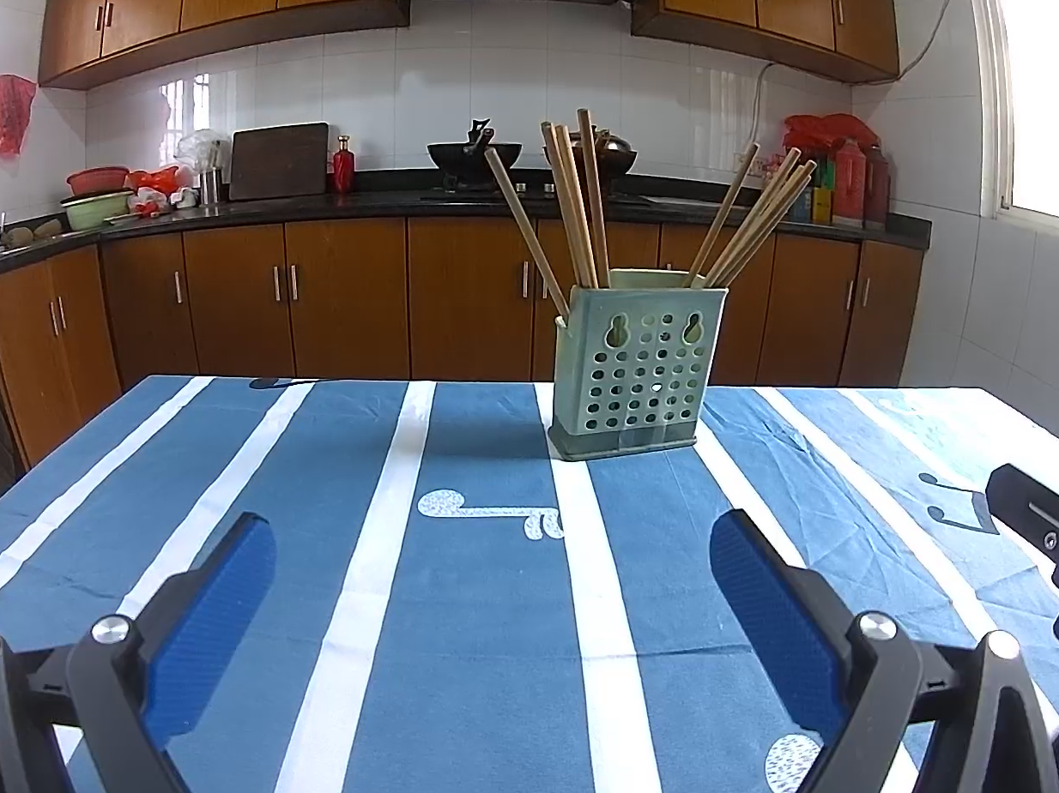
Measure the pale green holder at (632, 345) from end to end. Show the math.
Real span: about 15.7 cm
Opposite edges: (633, 452), (643, 269)
Apparent span = sqrt((643 - 633)^2 + (452 - 269)^2) = 183 px
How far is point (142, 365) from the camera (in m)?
1.617
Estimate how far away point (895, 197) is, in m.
1.649
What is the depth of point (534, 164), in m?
1.957
